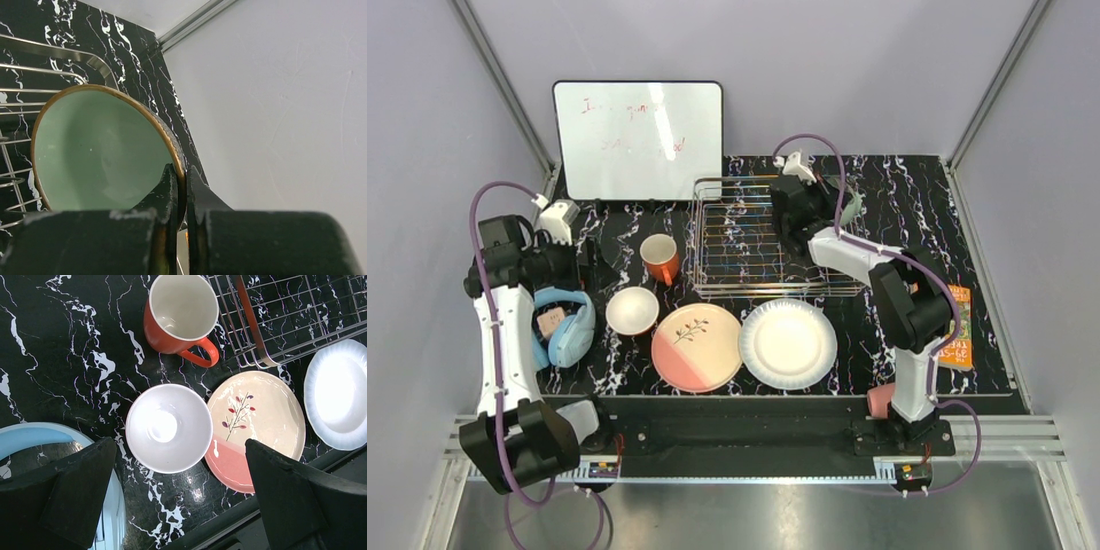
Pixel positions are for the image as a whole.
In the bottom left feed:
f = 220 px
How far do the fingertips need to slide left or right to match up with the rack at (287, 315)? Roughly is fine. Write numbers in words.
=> right one hundred ninety-five millimetres
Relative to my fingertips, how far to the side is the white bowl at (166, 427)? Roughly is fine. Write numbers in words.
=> left twenty-five millimetres
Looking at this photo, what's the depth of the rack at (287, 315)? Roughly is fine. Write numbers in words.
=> four hundred twenty-one millimetres
